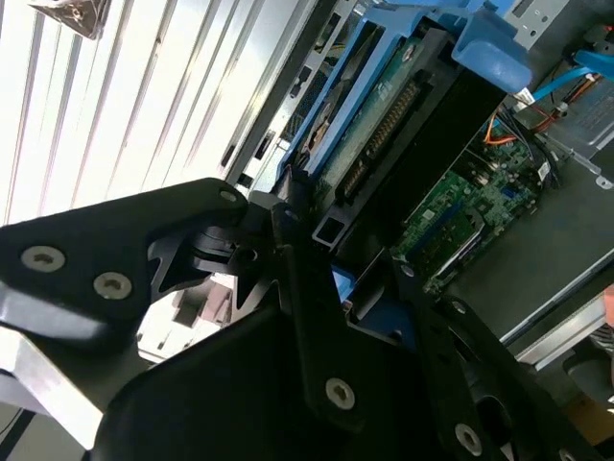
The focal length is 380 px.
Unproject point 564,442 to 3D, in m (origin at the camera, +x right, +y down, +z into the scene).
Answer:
(0.056, 0.046, 0.081)

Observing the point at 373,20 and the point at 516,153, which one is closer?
the point at 373,20

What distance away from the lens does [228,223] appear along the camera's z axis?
0.358ft

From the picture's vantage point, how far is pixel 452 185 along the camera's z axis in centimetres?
47.8

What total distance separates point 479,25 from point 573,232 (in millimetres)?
398

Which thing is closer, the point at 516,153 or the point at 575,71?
the point at 575,71

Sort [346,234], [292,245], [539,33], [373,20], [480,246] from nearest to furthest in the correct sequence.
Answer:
[292,245]
[346,234]
[373,20]
[539,33]
[480,246]

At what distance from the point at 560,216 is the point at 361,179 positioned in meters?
0.417

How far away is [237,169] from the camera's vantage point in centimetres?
30.8

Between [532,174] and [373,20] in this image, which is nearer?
[373,20]

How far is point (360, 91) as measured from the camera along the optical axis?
141 mm

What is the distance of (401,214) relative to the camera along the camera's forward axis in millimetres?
126

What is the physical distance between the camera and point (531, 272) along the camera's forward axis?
42.9cm

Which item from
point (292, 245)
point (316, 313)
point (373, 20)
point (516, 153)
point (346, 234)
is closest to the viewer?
point (316, 313)

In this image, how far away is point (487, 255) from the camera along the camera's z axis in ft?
1.689

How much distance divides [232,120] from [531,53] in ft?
1.128

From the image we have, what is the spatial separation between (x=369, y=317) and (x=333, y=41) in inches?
8.29

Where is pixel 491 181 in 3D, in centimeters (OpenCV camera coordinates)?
(23.2, -5.9, 47.2)

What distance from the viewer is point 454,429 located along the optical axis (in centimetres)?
6.8

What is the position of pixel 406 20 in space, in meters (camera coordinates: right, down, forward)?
(0.033, -0.069, 0.124)

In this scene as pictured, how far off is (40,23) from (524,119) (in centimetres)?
52.5

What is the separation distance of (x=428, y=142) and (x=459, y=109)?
1.2cm

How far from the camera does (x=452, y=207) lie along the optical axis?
48.8 cm
